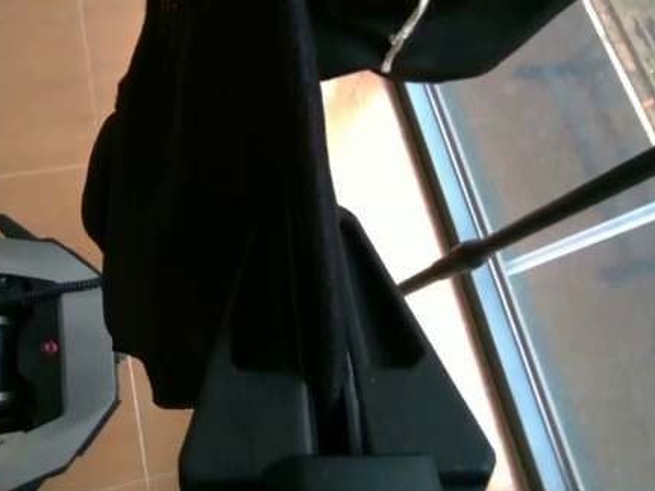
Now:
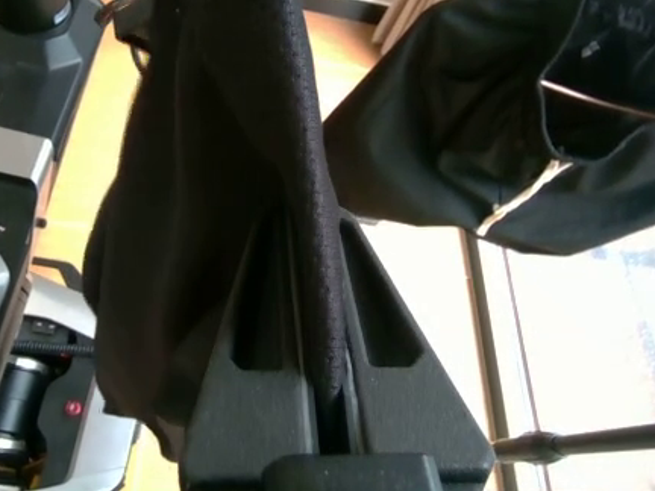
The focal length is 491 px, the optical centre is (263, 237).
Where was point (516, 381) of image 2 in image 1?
[465, 214]
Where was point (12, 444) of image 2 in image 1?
[2, 396]
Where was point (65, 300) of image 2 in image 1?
[6, 251]
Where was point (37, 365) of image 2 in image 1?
[1, 320]
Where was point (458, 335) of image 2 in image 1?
[405, 186]
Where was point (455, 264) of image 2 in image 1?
[390, 118]
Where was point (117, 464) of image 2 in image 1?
[107, 385]
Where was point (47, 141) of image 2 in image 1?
out of view
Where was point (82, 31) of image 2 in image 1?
out of view
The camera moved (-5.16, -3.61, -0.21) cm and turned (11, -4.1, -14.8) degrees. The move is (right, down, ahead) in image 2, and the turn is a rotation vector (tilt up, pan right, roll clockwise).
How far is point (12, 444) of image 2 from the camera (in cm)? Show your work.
Match in image 1: (2, 396)
Lens distortion: small
Without the rotation = (2, 396) rotated by (-11, 4.1, 14.8) degrees = (-16, 426)
Shift in x = -16 - 12 = -28 px
Pixels from centre = -16 - 263 = -279 px
Depth = (focal length * move right - pixels from centre * move ahead) / shift = (491 * (-5.16) - (-279) * (-0.21)) / (-28) = (-2533.56 - 58.59) / (-28) = -2592.15 / (-28) = 92.6 cm
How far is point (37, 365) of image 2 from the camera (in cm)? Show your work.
Match in image 1: (1, 320)
Lens distortion: small
Without the rotation = (1, 320) rotated by (-11, 4.1, 14.8) degrees = (11, 348)
Shift in x = 11 - 37 = -26 px
Pixels from centre = 11 - 263 = -252 px
Depth = (focal length * move right - pixels from centre * move ahead) / shift = (491 * (-5.16) - (-252) * (-0.21)) / (-26) = (-2533.56 - 52.92) / (-26) = -2586.48 / (-26) = 99.5 cm
